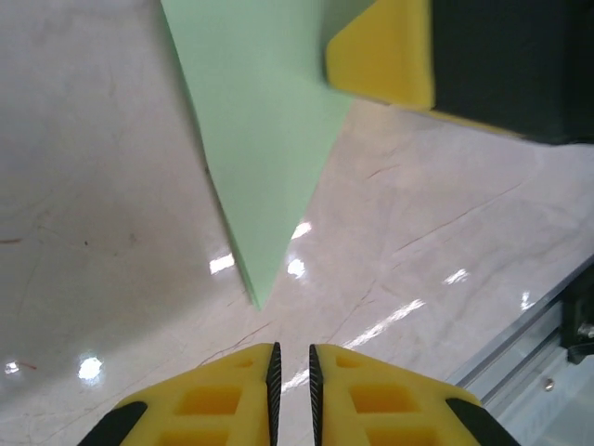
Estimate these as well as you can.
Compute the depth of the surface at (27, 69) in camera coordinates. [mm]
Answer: About 84 mm.
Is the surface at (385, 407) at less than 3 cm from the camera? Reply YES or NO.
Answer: NO.
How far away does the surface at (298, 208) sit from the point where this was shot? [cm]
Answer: About 13 cm.
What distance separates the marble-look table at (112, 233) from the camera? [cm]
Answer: About 10 cm.
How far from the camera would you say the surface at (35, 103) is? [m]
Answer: About 0.09 m.
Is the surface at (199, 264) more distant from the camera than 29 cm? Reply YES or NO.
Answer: NO.
